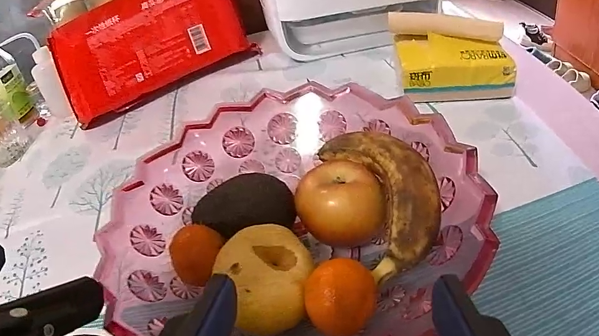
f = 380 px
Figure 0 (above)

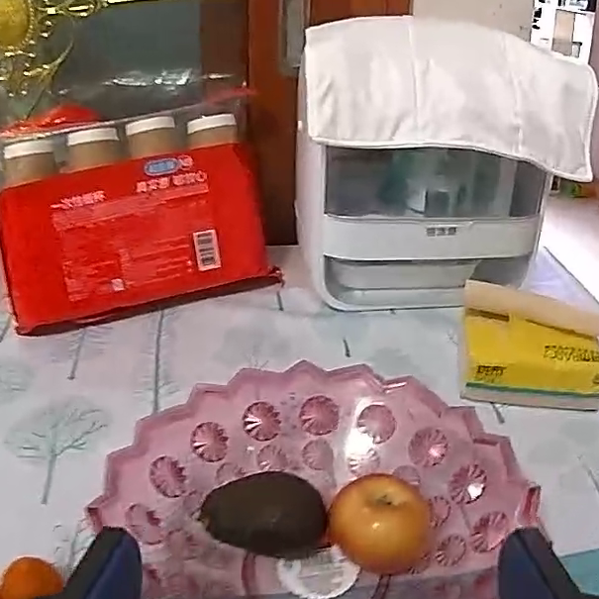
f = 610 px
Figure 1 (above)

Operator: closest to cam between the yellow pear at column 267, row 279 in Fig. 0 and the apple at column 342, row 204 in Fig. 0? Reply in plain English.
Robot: Of the two, the yellow pear at column 267, row 279 in Fig. 0 and the apple at column 342, row 204 in Fig. 0, the one nearest the camera is the yellow pear.
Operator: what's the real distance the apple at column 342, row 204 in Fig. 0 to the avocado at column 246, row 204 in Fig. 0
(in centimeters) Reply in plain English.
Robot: The distance of the apple at column 342, row 204 in Fig. 0 from the avocado at column 246, row 204 in Fig. 0 is about 7.1 cm.
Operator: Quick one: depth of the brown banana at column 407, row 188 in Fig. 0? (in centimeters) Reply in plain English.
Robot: The brown banana at column 407, row 188 in Fig. 0 appears at a camera distance of 24.6 cm.
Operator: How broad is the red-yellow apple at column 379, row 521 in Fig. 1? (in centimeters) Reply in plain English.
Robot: Width-wise, the red-yellow apple at column 379, row 521 in Fig. 1 comes in at 6.5 cm.
